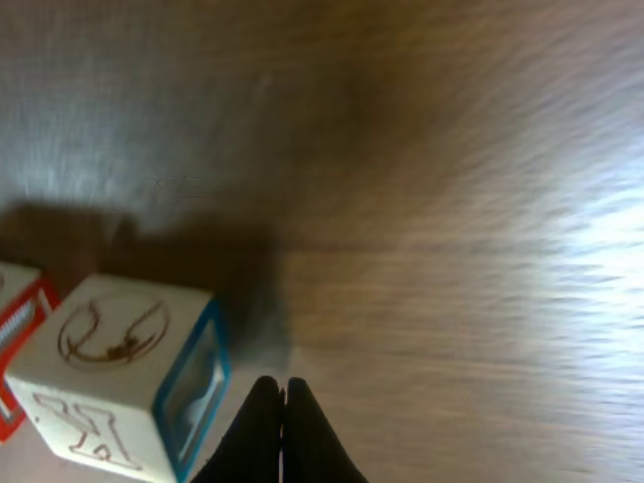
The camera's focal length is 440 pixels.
Camera-wise, pixel 517,129 or pixel 527,417, which is closer?

Pixel 517,129

pixel 281,113 or pixel 246,309 nearer to camera

Pixel 281,113

distance camera pixel 179,263
Spell it out.

Ninety-six millimetres

So how far away from us is pixel 307,435 in this picture? Spell it out.

Sixty-seven millimetres

